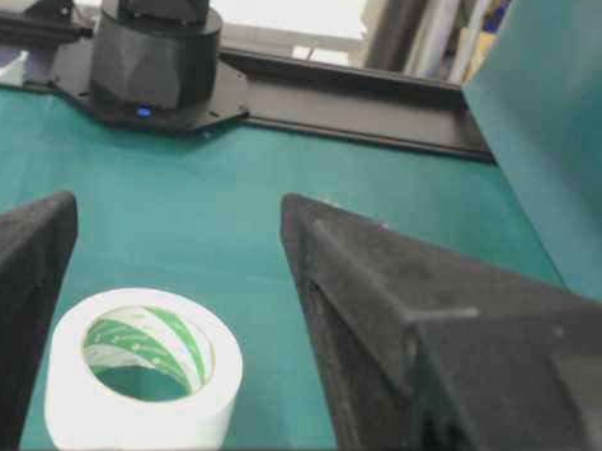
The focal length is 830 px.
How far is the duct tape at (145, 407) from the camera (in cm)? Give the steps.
Real size ≈ 10.4 cm
Edges: (47, 370), (241, 370)
Size in the image = 241 − 47 = 194 px
Depth = focal length × real size / size in the image = 830 × 10.4 / 194 = 44.5 cm
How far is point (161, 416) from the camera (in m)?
0.408
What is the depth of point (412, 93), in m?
0.956
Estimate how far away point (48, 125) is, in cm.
75.2
